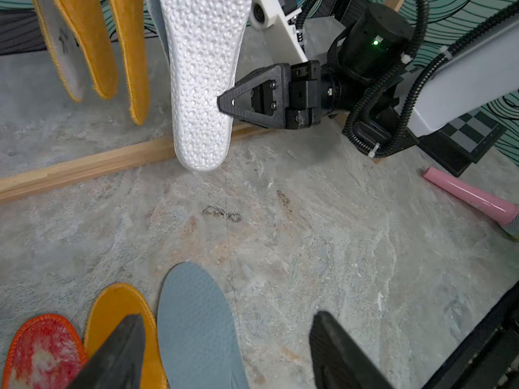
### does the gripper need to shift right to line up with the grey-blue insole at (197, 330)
No

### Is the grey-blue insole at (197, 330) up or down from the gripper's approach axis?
Down

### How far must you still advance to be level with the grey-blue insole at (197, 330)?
Around 0.127 m

